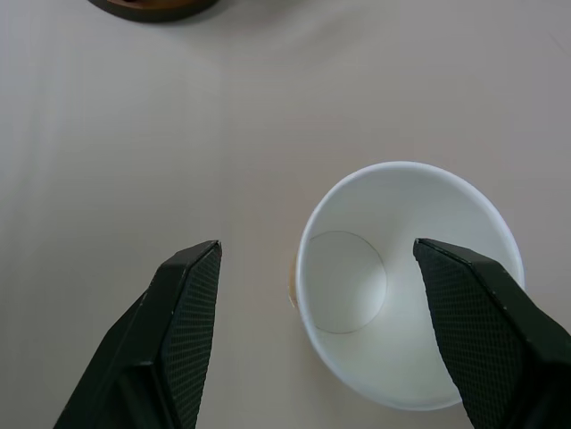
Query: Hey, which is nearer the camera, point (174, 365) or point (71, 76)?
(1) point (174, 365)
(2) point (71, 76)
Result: (1) point (174, 365)
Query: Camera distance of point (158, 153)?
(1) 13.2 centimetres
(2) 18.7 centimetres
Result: (2) 18.7 centimetres
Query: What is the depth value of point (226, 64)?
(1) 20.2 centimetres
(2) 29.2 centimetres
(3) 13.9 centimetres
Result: (1) 20.2 centimetres
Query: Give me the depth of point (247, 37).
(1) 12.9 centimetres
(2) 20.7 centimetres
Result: (2) 20.7 centimetres
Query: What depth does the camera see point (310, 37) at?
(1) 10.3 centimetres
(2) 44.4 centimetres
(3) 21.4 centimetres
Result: (3) 21.4 centimetres
